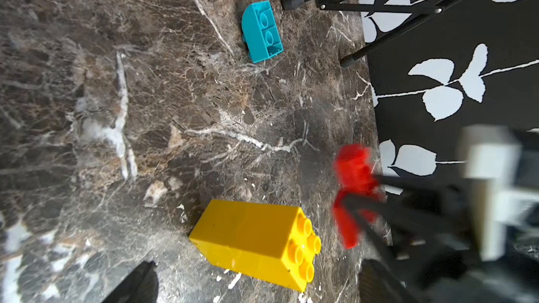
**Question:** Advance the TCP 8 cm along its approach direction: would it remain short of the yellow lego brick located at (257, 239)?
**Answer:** nope

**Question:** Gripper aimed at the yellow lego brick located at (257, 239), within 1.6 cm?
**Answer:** nope

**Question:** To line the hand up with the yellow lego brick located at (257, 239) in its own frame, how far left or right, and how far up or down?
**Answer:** right: 0.2 cm, then down: 3.6 cm

